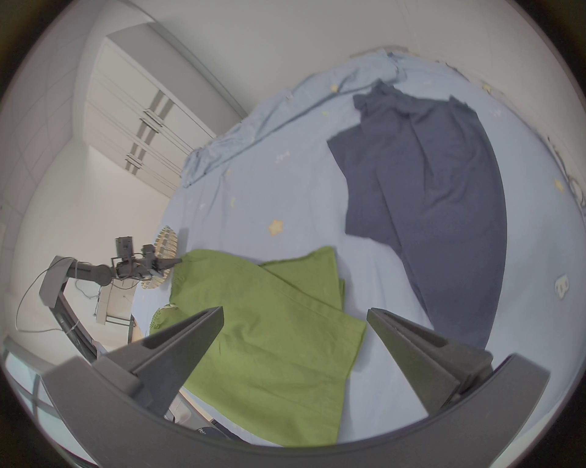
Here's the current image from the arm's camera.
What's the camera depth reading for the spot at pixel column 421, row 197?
Roughly 184 mm.

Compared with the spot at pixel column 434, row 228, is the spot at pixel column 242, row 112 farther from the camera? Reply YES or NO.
YES.

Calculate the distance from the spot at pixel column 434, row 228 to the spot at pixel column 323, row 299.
Roughly 169 mm.

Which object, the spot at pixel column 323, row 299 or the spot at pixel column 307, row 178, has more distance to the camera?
The spot at pixel column 307, row 178.

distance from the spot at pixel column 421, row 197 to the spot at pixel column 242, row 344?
Roughly 361 mm.

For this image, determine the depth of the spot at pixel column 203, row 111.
Roughly 1012 mm.

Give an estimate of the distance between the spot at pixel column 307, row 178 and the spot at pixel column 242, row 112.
Roughly 1653 mm.

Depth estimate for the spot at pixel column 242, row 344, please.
Roughly 225 mm.

